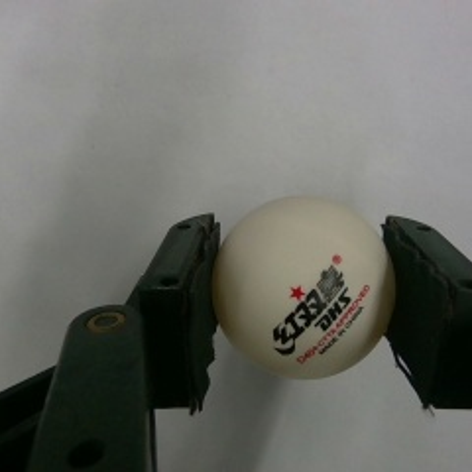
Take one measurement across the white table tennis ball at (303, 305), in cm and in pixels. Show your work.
Actual size ~ 3.1 cm
Endpoints: (303, 197), (303, 376)
Size in pixels = 376 - 197 = 179 px
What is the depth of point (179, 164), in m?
0.142
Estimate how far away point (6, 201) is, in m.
0.139
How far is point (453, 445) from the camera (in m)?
0.146
